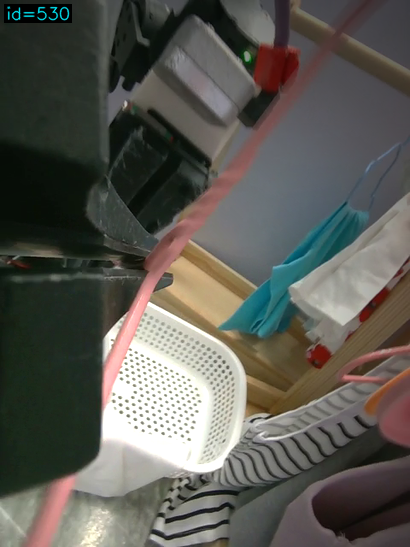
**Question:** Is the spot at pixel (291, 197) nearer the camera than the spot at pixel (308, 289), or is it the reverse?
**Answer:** spot at pixel (308, 289)

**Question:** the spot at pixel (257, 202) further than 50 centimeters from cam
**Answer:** Yep.

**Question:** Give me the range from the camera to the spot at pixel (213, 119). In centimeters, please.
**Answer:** 16.7

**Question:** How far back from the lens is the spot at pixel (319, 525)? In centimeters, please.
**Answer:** 22.0

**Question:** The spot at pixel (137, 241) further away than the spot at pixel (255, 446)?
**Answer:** Nope.

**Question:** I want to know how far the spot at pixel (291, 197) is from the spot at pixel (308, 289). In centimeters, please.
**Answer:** 40.6

